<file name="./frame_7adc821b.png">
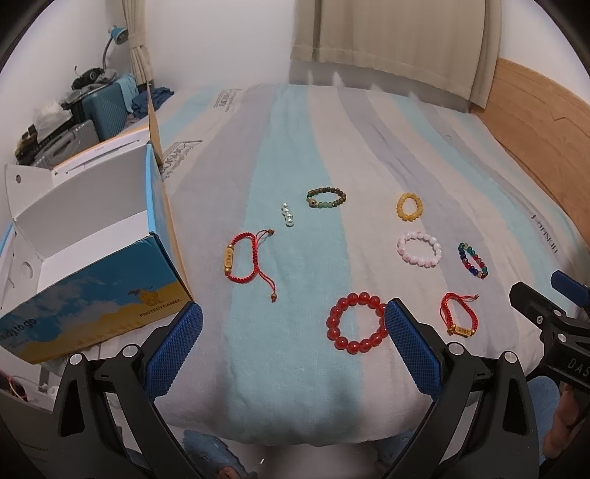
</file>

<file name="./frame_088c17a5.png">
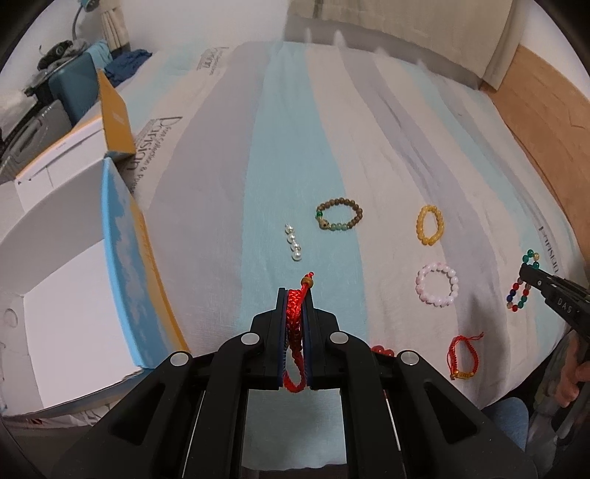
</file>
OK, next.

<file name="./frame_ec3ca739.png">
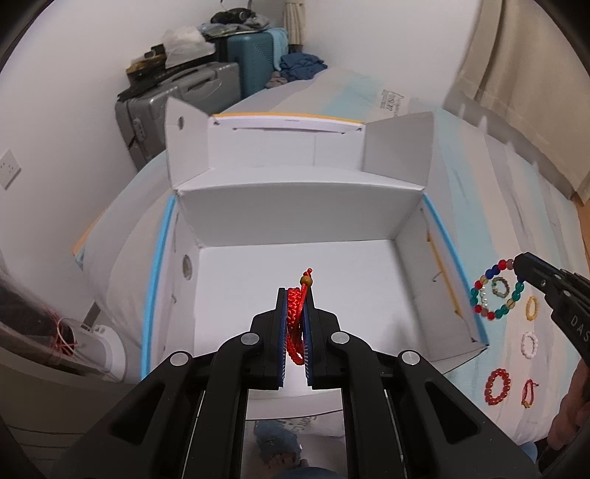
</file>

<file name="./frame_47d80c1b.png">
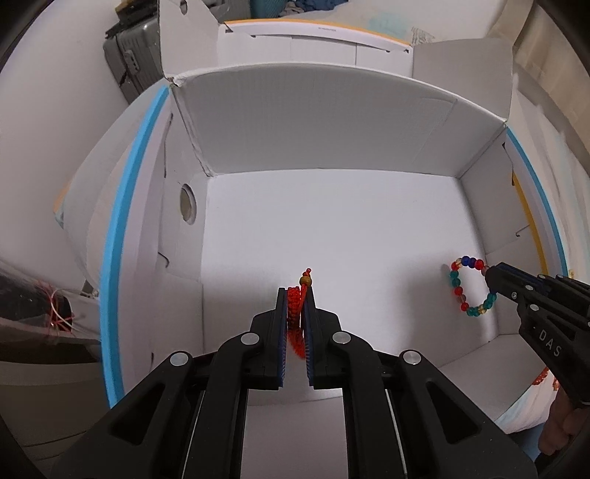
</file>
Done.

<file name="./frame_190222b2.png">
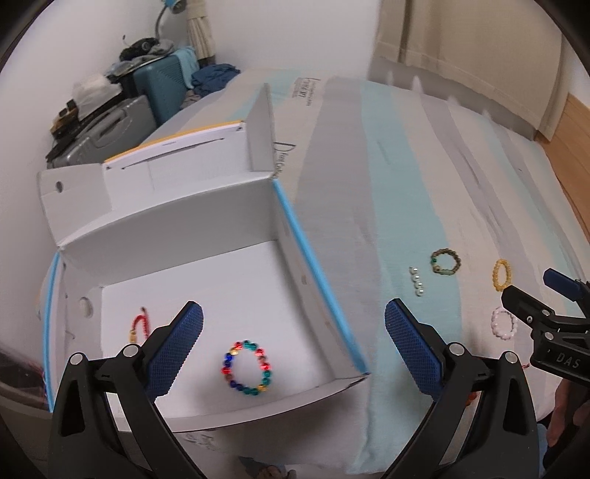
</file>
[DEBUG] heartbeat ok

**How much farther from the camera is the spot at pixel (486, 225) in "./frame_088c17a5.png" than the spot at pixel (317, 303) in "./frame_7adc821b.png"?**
8.6 cm

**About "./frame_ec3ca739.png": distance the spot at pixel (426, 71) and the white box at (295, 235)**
116.9 cm

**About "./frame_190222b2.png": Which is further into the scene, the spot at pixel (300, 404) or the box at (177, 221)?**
the box at (177, 221)

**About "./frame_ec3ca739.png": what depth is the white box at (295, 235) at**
33.7 cm

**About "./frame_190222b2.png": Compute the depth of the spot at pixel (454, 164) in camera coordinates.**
52.3 cm

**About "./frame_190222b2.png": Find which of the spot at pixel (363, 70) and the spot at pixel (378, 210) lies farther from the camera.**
the spot at pixel (363, 70)

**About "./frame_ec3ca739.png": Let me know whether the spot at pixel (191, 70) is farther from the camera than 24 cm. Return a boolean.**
true

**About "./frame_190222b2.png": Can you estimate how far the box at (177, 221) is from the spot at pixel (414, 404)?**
38.5 cm

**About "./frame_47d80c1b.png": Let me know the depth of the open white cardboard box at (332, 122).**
17.1 cm

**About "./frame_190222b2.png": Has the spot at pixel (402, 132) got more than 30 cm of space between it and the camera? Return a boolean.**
true

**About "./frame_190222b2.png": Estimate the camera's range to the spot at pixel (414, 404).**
20.4 cm

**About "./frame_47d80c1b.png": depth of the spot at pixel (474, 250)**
21.2 cm

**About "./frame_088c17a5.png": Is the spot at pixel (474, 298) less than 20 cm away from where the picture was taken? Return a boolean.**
false

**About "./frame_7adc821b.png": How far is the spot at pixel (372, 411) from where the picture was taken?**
16.8 cm

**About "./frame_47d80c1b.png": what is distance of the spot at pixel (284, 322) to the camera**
8.7 cm

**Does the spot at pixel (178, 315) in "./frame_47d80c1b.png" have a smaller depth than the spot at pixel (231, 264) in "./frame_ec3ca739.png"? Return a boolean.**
true

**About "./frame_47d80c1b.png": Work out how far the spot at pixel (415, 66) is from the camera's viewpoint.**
27.6 cm

